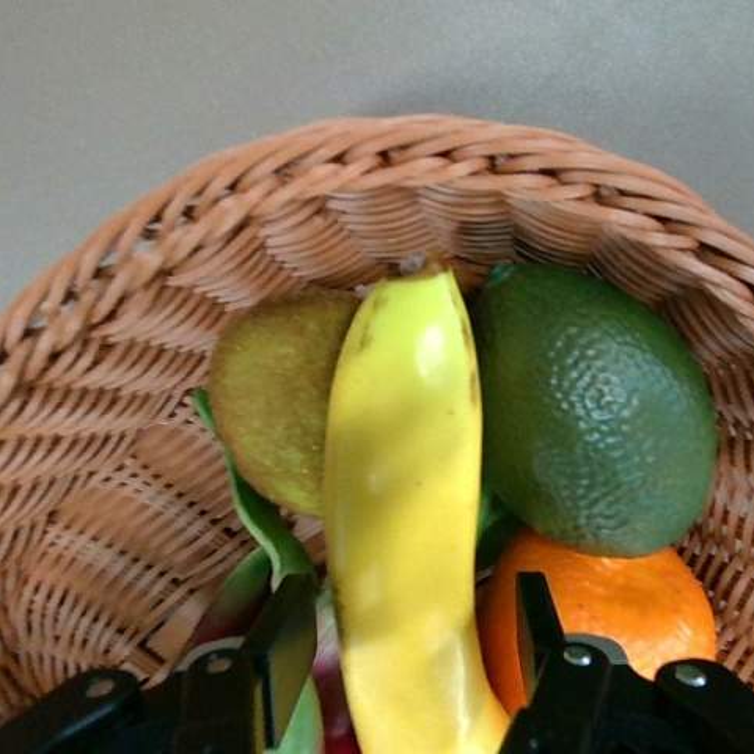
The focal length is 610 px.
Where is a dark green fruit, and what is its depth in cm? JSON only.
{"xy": [594, 410], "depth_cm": 13.9}
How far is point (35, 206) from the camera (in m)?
0.198
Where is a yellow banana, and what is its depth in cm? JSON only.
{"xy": [402, 472], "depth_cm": 12.8}
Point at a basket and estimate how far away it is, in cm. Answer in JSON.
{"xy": [578, 190], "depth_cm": 13.1}
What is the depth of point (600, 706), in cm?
10.0
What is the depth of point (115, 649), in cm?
23.5
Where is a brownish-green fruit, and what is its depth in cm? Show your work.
Pixel: (272, 395)
Endpoints: (256, 491), (292, 296)
Size in the image = sqrt((292 - 256)^2 + (491 - 296)^2) = 198 px
True size ≈ 5.3 cm
Distance from the camera = focal length * true size / size in the image = 610 * 5.3 / 198 = 16.3 cm
